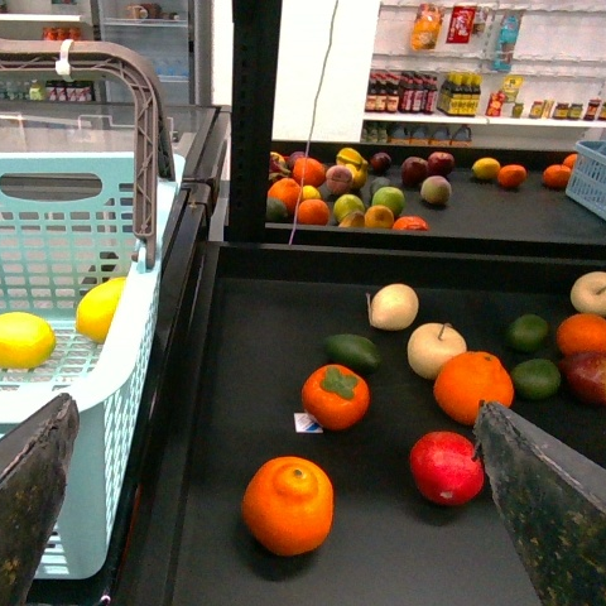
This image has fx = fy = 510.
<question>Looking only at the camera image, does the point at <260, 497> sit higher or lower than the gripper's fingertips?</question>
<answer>lower</answer>
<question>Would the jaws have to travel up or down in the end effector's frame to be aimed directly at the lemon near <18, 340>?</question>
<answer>down</answer>
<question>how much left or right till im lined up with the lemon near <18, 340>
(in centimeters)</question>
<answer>left by 21.4</answer>
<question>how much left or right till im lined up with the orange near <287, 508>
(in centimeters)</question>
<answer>right by 4.5</answer>
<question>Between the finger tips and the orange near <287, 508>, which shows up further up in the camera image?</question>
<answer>the finger tips</answer>
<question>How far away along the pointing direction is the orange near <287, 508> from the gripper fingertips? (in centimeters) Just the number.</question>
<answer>24.4</answer>
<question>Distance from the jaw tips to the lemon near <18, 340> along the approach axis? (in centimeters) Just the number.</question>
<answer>32.6</answer>
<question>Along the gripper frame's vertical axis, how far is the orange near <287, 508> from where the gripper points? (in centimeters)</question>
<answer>down by 33.9</answer>
